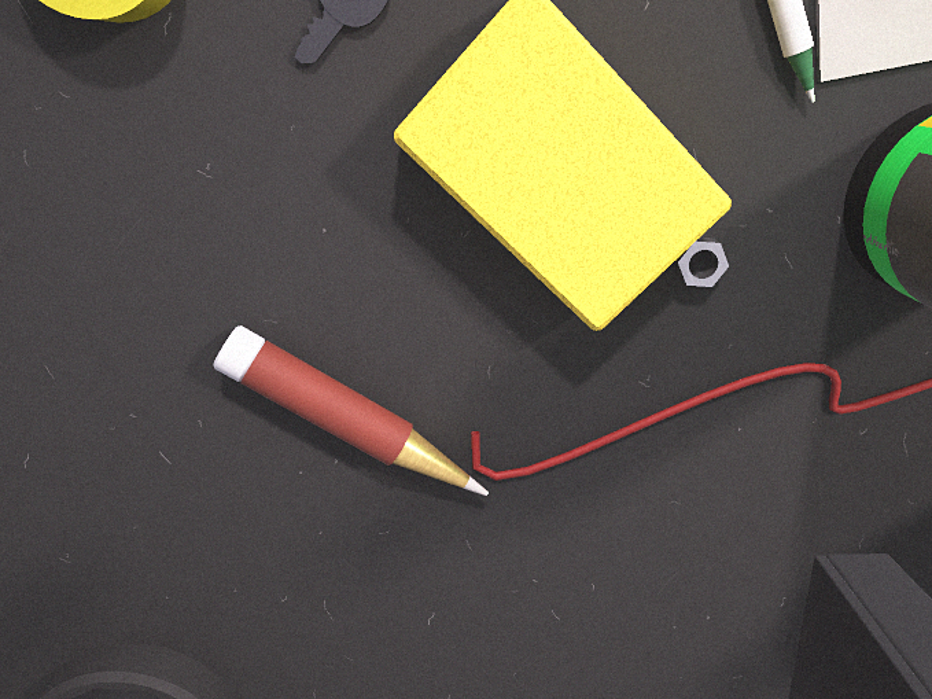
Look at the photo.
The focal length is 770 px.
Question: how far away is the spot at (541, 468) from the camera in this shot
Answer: About 0.31 meters from the camera.

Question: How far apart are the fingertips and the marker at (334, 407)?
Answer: I'd put it at 0.19 meters.

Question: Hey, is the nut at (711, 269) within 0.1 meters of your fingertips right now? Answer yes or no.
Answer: No

